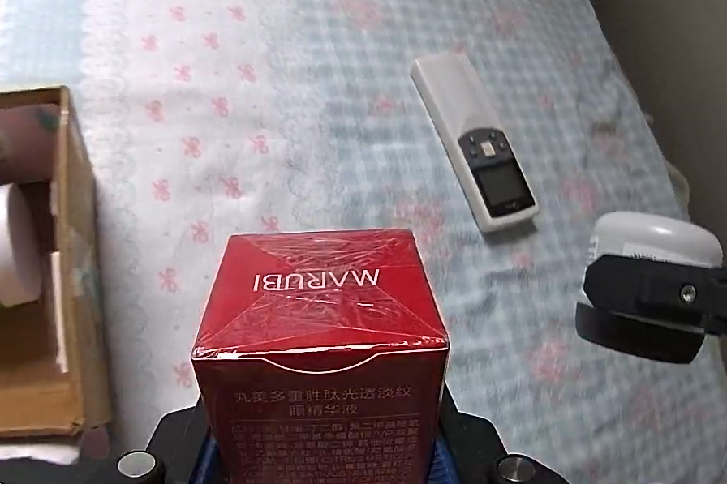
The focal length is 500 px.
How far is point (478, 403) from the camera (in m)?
0.33
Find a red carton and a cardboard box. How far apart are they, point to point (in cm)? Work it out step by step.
Red carton: pixel (321, 345), depth ≈ 8.0 cm
Cardboard box: pixel (15, 371), depth ≈ 25.6 cm
Gap in the image plane ≈ 20.1 cm
Depth gap = 25.6 - 8.0 = 17.6 cm
Straight-line distance = sqrt(gap in the image plane^2 + depth gap^2) = sqrt(20.1^2 + 17.6^2) = 26.7 cm
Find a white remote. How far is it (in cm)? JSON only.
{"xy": [457, 100], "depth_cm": 38.9}
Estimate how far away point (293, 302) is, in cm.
9.1
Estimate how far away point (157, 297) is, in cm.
30.2
